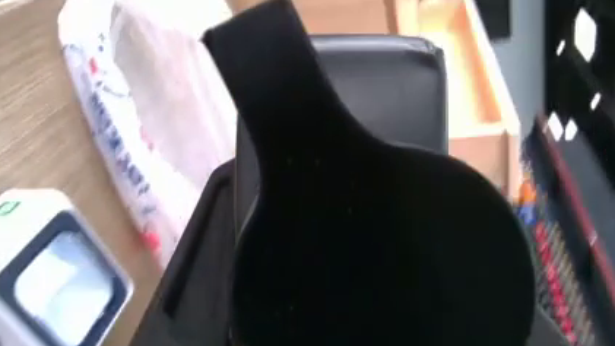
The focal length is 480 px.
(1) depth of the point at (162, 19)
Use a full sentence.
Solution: From the lens, the point at (162, 19) is about 50.2 cm away.
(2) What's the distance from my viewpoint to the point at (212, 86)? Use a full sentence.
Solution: From the lens, the point at (212, 86) is about 55.8 cm away.
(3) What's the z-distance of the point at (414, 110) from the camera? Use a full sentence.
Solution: The distance between the camera and the point at (414, 110) comes out to 8.3 cm.
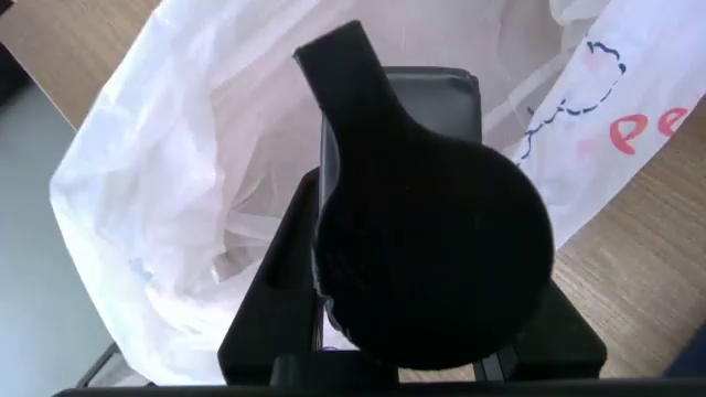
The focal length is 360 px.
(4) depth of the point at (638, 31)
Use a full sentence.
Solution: From the lens, the point at (638, 31) is about 13.7 cm away.
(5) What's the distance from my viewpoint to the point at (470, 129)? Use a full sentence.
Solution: From the lens, the point at (470, 129) is about 8.9 cm away.
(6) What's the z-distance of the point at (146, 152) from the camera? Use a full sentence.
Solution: The distance between the camera and the point at (146, 152) comes out to 18.1 cm.
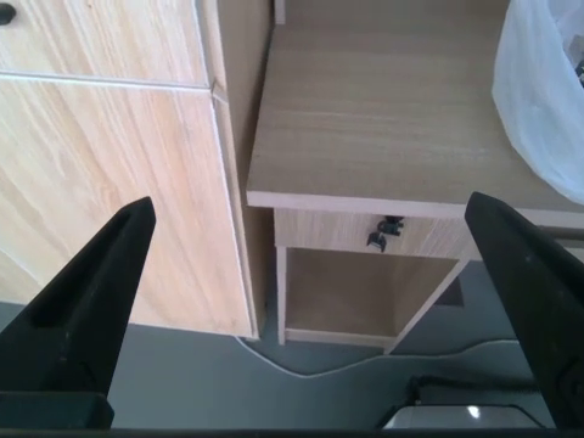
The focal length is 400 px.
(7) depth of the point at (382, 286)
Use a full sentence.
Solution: From the lens, the point at (382, 286) is about 99.9 cm away.
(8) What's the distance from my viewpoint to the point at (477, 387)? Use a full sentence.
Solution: From the lens, the point at (477, 387) is about 100.0 cm away.
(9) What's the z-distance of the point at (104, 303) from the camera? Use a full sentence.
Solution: The distance between the camera and the point at (104, 303) comes out to 9.1 cm.
